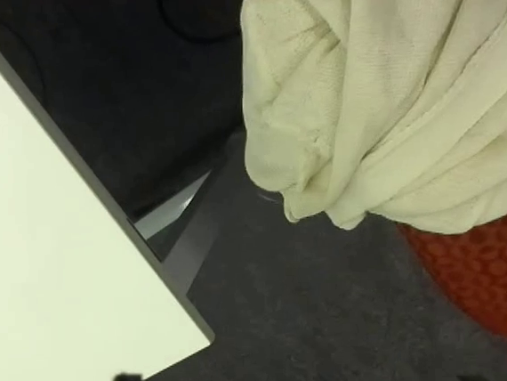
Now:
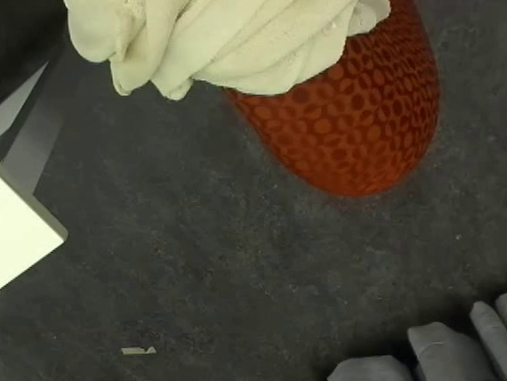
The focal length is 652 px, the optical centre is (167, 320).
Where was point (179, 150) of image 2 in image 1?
[324, 263]
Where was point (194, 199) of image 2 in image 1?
[334, 312]
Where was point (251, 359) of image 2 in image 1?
out of view
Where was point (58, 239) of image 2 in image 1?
[205, 341]
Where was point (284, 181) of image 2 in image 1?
[431, 304]
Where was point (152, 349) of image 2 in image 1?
out of view
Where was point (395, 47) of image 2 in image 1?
out of view
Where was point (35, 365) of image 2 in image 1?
out of view
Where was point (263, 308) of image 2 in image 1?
out of view
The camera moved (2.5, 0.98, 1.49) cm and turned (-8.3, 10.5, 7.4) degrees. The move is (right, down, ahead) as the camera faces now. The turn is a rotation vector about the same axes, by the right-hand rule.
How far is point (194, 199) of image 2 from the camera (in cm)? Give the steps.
Same point in image 1: (334, 312)
Lens distortion: small
With the camera's turn undone = (334, 312) rotated by (8.3, -10.5, -7.4) degrees = (204, 205)
Parallax in x = 204 - 194 = 10 px
Pixels from centre = 204 - 167 = 37 px
Depth = (focal length * move right - pixels from centre * move ahead) / parallax = (652 * 2.5 - 37 * 1.49) / 10 = (1630 - 55.13) / 10 = 1574.87 / 10 = 157.5 cm
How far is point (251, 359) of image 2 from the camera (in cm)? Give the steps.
Same point in image 1: out of view, so can't triangulate
Depth by eye: about 190.6 cm
